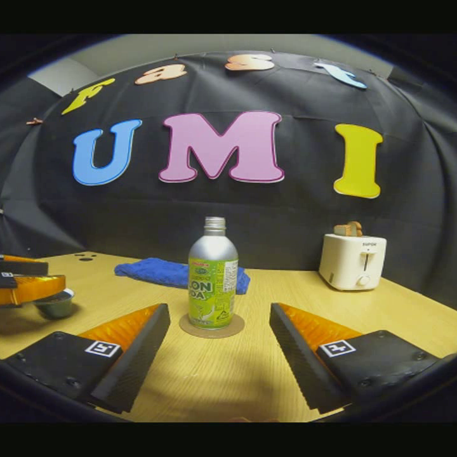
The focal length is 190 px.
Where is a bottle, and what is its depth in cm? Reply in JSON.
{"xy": [211, 256], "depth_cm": 23.0}
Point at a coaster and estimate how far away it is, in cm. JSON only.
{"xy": [226, 332], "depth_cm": 24.4}
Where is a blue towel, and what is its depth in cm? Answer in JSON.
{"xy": [152, 270], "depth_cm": 44.0}
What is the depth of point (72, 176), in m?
0.522
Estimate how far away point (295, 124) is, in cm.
41.9
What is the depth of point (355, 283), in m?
0.367
